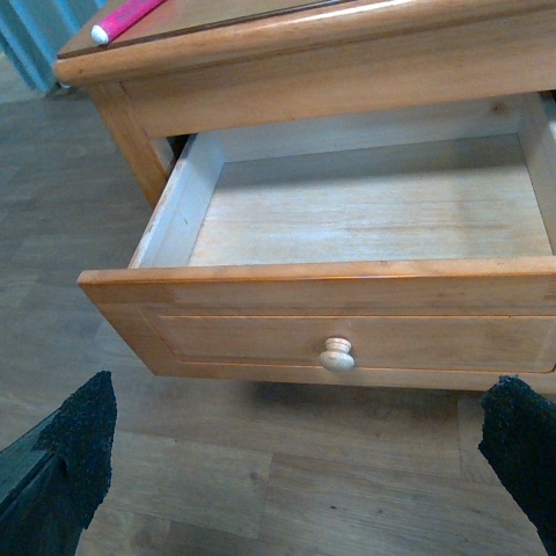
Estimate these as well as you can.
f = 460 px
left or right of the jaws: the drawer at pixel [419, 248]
right

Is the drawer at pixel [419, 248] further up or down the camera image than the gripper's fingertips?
up

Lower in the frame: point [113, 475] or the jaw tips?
point [113, 475]

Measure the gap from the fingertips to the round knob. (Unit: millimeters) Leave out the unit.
219

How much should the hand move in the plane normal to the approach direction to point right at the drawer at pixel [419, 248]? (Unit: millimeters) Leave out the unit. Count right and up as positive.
[135, -107]

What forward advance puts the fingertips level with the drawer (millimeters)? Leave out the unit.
293

